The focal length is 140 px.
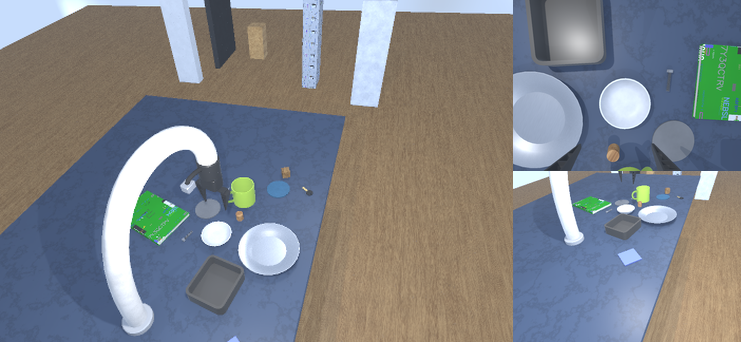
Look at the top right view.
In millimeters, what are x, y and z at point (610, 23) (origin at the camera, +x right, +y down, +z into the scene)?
(-35, -134, 296)

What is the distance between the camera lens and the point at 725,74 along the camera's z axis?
0.299 m

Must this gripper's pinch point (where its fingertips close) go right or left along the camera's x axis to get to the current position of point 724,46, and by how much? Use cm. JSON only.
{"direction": "right", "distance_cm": 22.1}

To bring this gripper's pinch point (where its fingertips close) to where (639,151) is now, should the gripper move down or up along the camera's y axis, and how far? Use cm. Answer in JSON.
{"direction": "down", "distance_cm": 8.9}

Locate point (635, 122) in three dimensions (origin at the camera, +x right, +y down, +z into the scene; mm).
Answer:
(18, 80, 296)

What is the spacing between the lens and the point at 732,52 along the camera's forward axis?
29.5 cm

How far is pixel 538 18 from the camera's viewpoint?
0.274m

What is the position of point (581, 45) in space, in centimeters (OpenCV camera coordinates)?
(-9.7, -8.6, 29.5)

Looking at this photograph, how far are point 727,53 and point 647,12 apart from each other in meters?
0.194

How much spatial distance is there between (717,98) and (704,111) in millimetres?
41

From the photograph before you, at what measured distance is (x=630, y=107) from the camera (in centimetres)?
30.8

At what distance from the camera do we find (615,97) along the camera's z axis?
12.01 inches

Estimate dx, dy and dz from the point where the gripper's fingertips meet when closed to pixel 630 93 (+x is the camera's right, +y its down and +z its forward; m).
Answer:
(0.019, -0.048, 0.153)

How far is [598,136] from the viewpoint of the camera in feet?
1.034

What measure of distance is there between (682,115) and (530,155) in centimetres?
35.1

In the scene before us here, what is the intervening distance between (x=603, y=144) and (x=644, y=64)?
0.206m

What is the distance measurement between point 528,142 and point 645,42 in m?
0.343

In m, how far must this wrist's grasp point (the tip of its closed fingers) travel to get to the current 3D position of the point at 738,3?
0.386

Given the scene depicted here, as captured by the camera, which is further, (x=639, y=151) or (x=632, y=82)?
(x=639, y=151)

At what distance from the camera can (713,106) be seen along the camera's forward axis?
0.997 ft

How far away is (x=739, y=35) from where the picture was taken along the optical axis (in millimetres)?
306

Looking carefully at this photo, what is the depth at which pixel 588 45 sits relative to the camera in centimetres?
29.5

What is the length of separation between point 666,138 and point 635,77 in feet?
0.524
